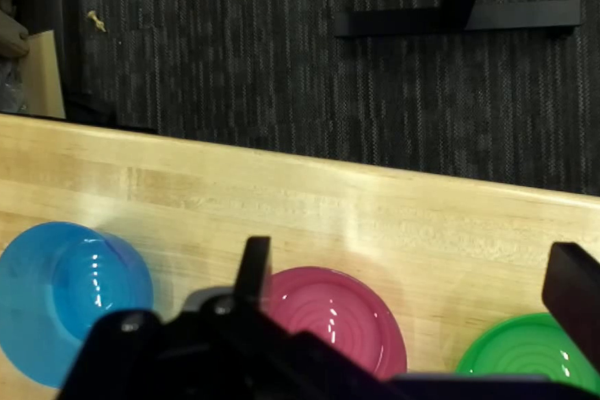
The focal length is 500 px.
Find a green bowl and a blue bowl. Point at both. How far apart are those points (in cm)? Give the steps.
Green bowl: pixel (526, 347), depth ≈ 34.2 cm
Blue bowl: pixel (70, 275), depth ≈ 40.6 cm
Gap in the image plane ≈ 34.5 cm
Depth gap = 40.6 − 34.2 = 6.4 cm
Straight-line distance = √(gap in the image plane² + depth gap²) = √(34.5² + 6.4²) = 35.1 cm
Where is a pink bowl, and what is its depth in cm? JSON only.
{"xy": [319, 303], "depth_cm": 35.6}
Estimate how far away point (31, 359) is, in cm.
37.5
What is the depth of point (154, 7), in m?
1.422
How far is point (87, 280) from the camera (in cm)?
40.4
